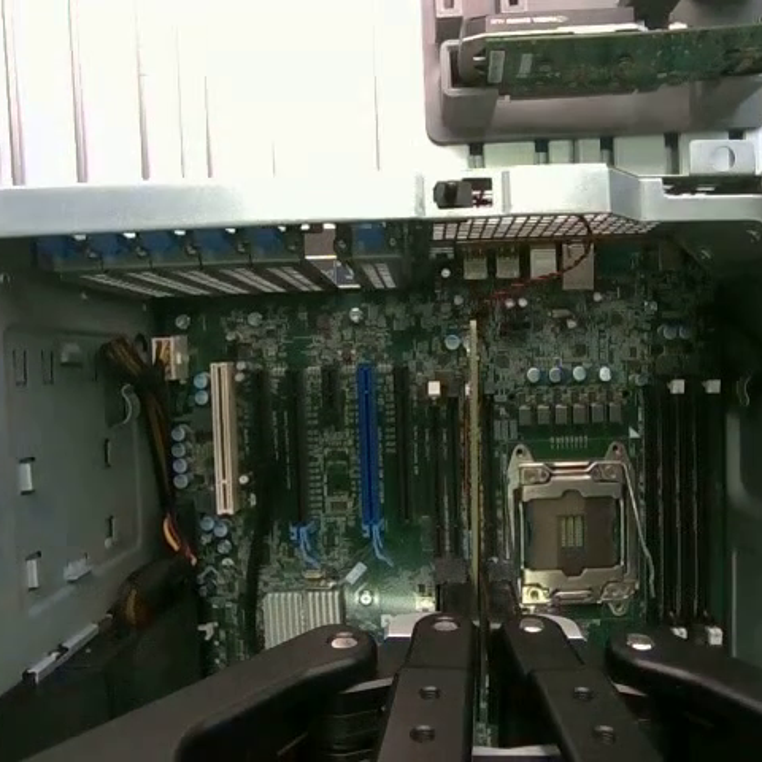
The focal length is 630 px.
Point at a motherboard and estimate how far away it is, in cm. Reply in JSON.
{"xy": [380, 448], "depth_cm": 36.2}
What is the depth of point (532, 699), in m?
0.088
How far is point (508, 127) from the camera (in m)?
0.369
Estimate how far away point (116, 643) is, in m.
0.272
